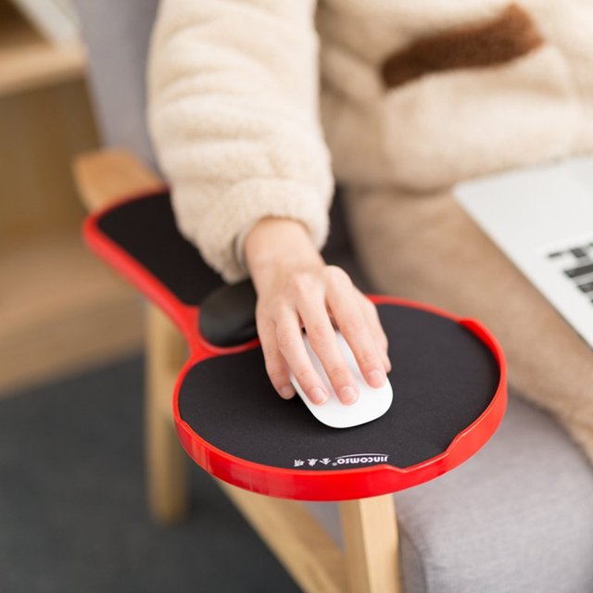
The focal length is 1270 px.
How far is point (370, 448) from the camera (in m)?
0.738
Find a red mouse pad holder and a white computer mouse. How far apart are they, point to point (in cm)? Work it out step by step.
Red mouse pad holder: pixel (284, 429), depth ≈ 76.1 cm
White computer mouse: pixel (334, 406), depth ≈ 76.9 cm
Offset in the image plane ≈ 3.3 cm
Depth offset = 76.9 - 76.1 = 0.8 cm
Distance = √(offset in the image plane² + depth offset²) = √(3.3² + 0.8²) = 3.4 cm
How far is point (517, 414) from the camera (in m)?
0.929
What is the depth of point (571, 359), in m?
0.894
